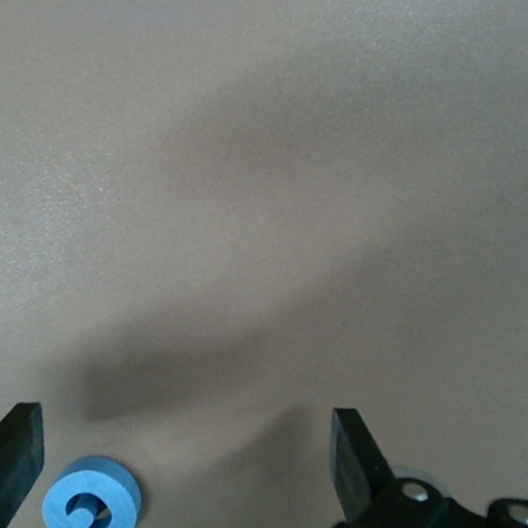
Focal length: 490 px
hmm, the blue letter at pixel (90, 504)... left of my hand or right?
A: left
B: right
A
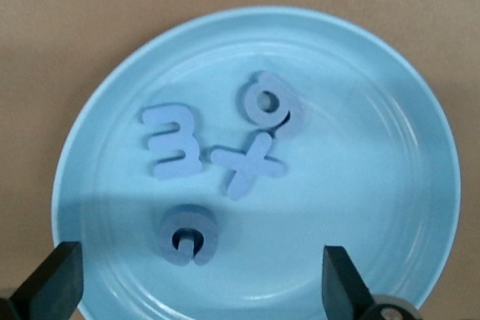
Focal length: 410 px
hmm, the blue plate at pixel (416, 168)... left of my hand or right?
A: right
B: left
A
